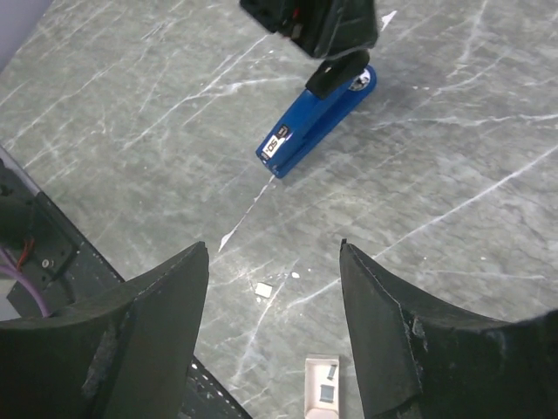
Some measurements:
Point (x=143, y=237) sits 41 cm from the camera.
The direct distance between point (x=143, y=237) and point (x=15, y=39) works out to 46 cm.
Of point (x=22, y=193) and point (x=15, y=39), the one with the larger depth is point (x=15, y=39).
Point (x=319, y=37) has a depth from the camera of 22 cm.
